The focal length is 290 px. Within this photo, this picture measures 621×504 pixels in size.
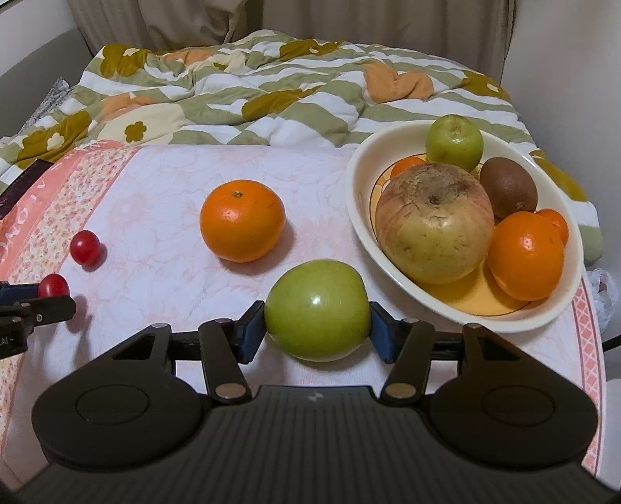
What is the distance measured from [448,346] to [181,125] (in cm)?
74.3

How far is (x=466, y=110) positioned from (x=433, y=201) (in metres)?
0.687

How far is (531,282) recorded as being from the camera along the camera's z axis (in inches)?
5.51

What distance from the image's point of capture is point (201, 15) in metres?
0.927

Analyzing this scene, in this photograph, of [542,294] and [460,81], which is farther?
[460,81]

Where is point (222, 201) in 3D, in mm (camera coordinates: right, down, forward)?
(-58, -25, 176)

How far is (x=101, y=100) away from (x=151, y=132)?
410 mm

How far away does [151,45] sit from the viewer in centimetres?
102.8

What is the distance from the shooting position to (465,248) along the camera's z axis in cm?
13.3

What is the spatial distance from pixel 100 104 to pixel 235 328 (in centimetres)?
104.4

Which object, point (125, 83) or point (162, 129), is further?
point (125, 83)

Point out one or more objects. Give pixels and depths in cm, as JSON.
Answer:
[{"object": "loose orange", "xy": [243, 218], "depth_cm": 17.2}, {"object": "green apple", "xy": [316, 308], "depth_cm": 11.6}, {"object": "big yellowish apple", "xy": [433, 227], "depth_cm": 13.5}, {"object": "cream fruit bowl", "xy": [360, 216], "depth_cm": 17.4}, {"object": "kiwi", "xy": [509, 186], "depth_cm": 18.2}]

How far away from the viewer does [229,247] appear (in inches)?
6.94

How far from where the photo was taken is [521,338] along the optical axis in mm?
152

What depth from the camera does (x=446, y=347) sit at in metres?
0.086

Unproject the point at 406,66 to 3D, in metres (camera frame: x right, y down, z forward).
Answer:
(0.307, -0.583, 0.807)

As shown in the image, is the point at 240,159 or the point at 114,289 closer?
the point at 114,289

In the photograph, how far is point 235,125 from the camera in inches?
25.15
